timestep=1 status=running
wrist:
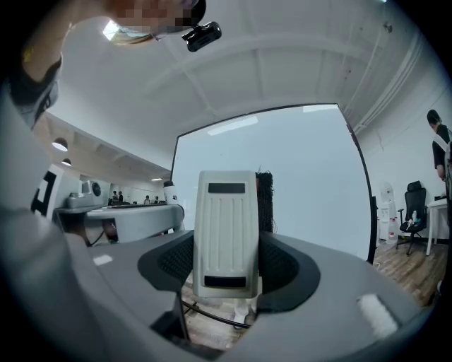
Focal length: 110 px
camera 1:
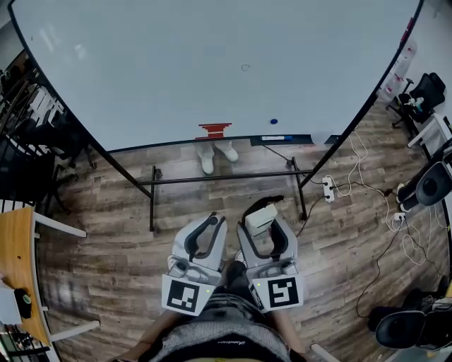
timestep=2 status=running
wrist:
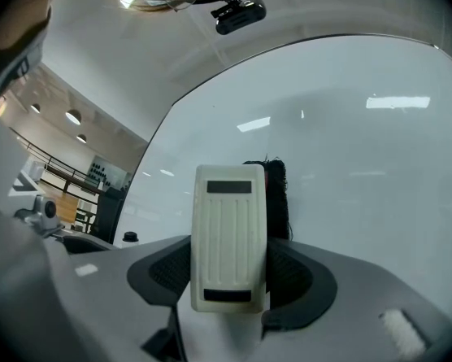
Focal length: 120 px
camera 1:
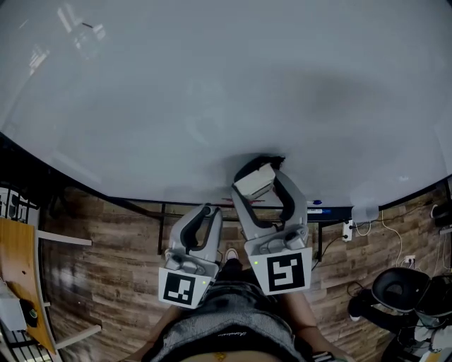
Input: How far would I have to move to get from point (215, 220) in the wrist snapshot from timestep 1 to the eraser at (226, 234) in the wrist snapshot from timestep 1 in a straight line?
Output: Roughly 1.4cm
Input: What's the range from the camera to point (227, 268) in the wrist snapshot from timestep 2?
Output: Roughly 6.9cm
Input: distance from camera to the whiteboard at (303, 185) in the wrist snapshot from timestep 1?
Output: Roughly 43.5cm
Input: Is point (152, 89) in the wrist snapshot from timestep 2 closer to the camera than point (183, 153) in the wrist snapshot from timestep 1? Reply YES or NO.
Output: NO
